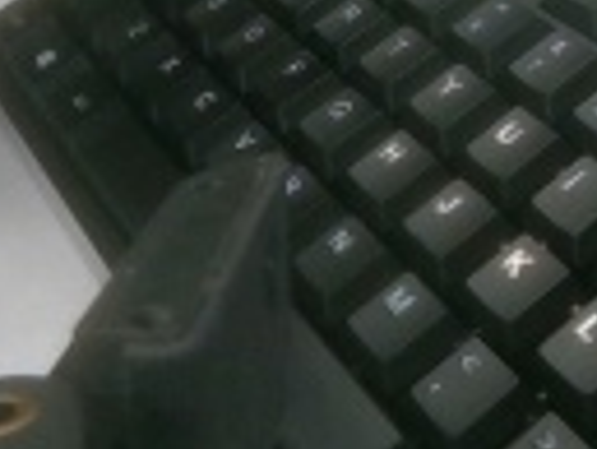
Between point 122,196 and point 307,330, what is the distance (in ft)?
0.202

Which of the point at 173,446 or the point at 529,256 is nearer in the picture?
the point at 173,446

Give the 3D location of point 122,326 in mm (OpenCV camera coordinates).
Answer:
(-12, 7, 76)

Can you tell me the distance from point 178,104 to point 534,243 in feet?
0.312

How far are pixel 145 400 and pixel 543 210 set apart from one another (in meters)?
0.115

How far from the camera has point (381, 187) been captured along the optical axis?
19.1 cm

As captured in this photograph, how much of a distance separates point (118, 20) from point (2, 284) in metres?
0.070

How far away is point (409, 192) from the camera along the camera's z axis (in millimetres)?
189

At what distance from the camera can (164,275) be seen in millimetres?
82

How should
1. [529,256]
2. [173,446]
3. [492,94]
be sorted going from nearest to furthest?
[173,446], [529,256], [492,94]

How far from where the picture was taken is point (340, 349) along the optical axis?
0.180 m

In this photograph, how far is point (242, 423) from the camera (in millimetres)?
85

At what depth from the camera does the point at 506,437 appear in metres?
0.155

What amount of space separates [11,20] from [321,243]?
0.133 metres

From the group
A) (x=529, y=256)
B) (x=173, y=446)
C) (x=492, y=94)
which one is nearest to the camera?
(x=173, y=446)

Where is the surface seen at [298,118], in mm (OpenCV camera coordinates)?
(1, -23, 214)

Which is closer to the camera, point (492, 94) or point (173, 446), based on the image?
point (173, 446)

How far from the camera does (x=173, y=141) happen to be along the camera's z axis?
0.743 feet

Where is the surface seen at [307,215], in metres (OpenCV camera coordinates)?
(0.002, -0.002, 0.195)

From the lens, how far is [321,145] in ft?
0.667

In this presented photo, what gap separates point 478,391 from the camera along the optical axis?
0.158 metres
